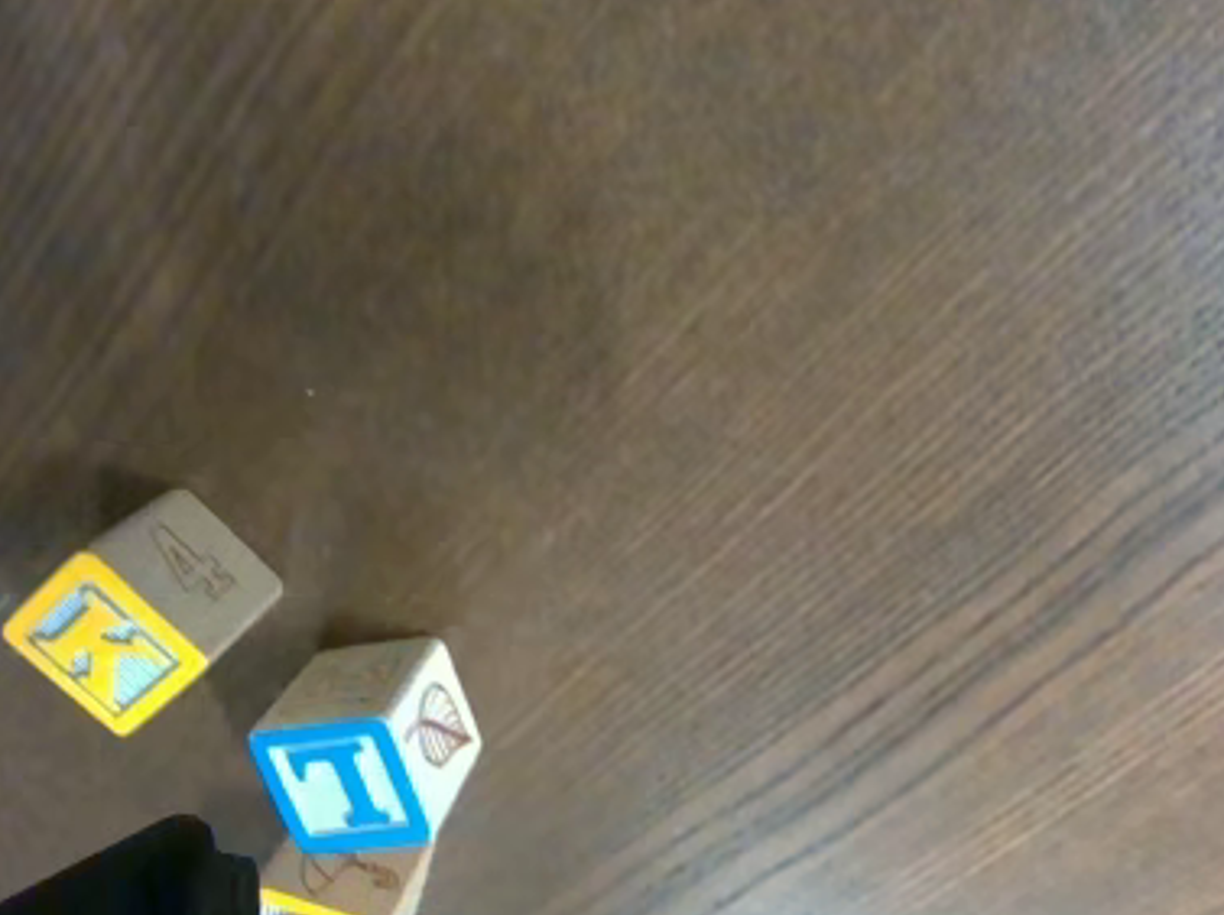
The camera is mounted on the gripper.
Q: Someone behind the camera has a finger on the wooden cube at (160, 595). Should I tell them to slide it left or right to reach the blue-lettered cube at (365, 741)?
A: right
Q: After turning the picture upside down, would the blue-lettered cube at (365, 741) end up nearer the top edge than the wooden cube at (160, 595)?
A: yes
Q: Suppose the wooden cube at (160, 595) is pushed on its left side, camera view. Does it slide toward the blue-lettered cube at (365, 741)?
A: yes
